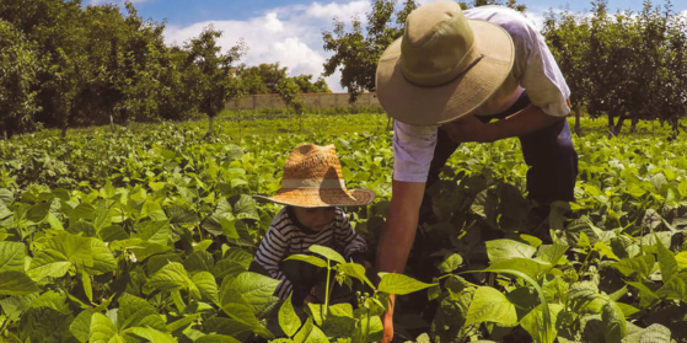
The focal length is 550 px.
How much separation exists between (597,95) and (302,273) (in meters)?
24.7

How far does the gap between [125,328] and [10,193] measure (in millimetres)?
1691

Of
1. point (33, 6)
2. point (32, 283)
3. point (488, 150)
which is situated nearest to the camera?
point (32, 283)

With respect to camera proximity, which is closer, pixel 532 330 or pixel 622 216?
pixel 532 330

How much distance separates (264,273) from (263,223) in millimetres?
701

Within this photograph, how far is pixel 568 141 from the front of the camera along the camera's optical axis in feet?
9.56

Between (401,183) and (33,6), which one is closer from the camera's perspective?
(401,183)

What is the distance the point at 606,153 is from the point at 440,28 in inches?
121

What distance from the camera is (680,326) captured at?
151 cm

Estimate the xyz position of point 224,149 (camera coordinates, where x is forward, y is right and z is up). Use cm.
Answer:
(493, -105, 20)

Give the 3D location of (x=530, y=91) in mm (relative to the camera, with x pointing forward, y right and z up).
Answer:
(2667, 924, 395)

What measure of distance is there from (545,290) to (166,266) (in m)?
1.01

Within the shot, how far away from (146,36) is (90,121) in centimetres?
2419

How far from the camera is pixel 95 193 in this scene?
2833mm

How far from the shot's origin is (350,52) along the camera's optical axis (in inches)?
1202

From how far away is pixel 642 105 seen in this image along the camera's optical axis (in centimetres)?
2287

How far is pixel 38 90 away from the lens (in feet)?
123

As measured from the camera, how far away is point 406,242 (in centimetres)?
216

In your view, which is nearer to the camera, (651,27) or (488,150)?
(488,150)

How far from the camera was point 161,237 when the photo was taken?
6.00ft

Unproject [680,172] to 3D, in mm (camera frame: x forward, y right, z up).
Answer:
(3220, 2048, -7)

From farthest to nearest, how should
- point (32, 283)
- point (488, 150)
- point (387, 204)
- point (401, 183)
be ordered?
point (488, 150) → point (387, 204) → point (401, 183) → point (32, 283)

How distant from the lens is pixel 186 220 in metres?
2.27
